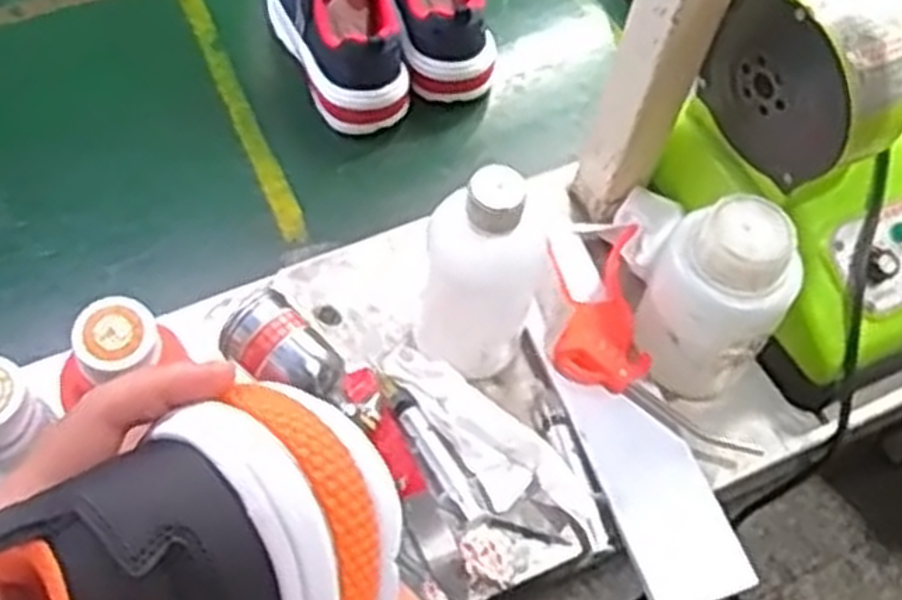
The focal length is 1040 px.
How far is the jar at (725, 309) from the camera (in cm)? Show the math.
Edges: (714, 202), (714, 397)
Physical span: about 12.4 cm
Span in the image = 397 - 202 = 195 px
Distance = focal length * physical span / span in the image = 1040 * 12.4 / 195 = 66.1 cm
